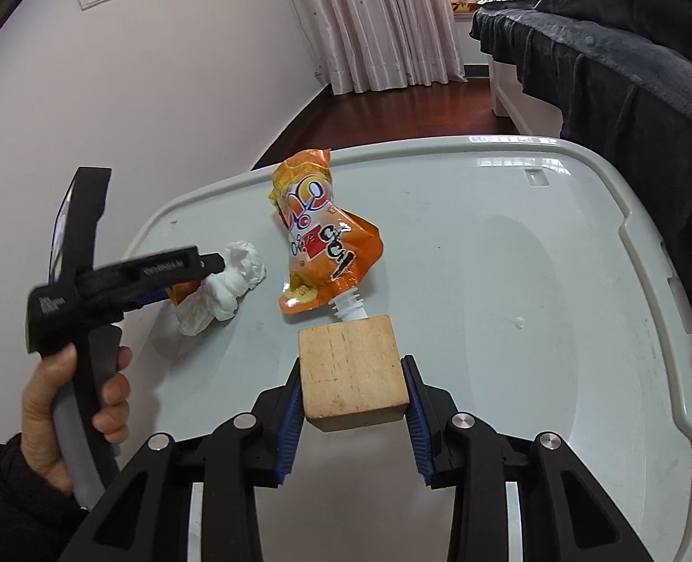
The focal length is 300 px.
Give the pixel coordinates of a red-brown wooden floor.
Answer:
(401, 110)

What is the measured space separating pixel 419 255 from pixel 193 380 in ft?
0.64

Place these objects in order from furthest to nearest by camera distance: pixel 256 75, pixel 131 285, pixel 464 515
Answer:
pixel 256 75 > pixel 131 285 > pixel 464 515

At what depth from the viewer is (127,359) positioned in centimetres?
16.0

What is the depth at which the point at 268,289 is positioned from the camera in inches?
9.10

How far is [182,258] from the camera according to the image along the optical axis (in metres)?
0.17

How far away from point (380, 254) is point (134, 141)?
0.80 m

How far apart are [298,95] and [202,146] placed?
0.80m

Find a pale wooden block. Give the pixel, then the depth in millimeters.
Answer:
[353,370], 95 millimeters

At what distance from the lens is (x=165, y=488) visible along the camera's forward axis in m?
0.05

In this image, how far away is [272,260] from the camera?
0.25 metres

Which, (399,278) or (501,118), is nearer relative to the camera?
(399,278)

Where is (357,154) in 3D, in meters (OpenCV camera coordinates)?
(0.011, -0.140, 0.306)

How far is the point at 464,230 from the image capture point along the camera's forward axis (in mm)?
206

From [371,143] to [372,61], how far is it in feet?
2.43

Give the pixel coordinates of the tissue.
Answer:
(228,278)

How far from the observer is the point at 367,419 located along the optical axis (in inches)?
3.78

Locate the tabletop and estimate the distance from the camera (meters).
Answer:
(497, 274), 0.176 meters

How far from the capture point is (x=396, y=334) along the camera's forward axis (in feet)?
0.57

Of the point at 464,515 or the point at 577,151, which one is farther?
the point at 577,151

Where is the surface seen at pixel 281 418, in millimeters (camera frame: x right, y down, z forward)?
(-19, 39, 77)
